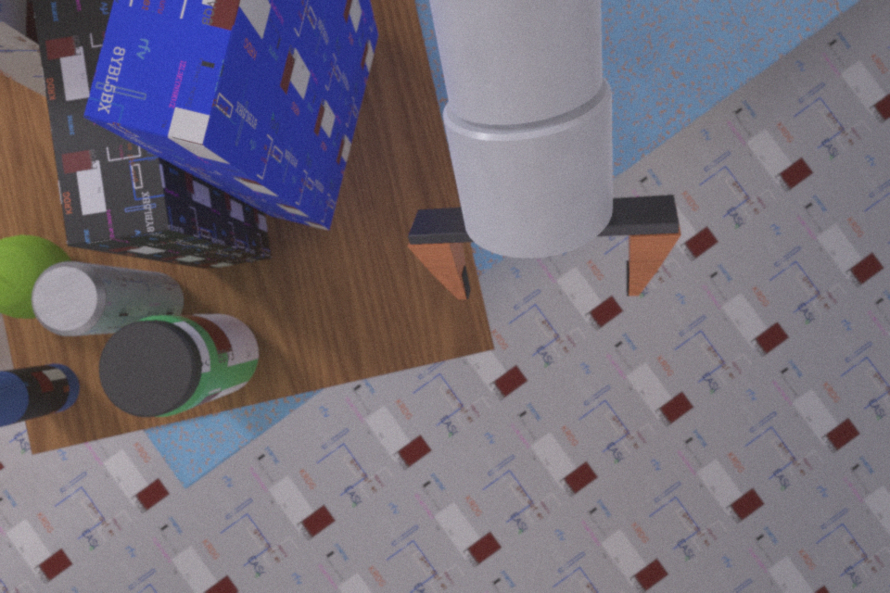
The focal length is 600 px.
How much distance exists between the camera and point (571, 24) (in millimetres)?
205

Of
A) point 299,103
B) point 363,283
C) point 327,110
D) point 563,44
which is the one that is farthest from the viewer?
point 363,283

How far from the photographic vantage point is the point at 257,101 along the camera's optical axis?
314mm

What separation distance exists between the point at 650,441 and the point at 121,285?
50.45 inches

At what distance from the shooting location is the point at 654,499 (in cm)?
143.0

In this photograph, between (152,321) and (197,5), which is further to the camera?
(152,321)

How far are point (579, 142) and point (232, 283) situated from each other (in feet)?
1.353

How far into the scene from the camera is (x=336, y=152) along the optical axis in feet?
1.674

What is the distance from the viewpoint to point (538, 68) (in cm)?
21.0

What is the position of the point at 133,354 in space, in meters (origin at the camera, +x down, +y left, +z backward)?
(0.040, 0.217, -0.415)

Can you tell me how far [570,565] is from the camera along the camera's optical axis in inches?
56.19

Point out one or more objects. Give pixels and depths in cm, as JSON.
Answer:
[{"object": "can", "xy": [101, 297], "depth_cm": 42.2}]

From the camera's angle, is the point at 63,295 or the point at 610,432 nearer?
the point at 63,295

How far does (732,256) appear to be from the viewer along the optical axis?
4.730 feet

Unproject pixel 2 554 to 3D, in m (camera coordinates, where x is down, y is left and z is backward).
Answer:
(0.621, 1.064, -1.431)

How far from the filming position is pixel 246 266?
554 millimetres

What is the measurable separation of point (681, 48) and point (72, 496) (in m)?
1.590

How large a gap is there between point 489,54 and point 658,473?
141.6 cm
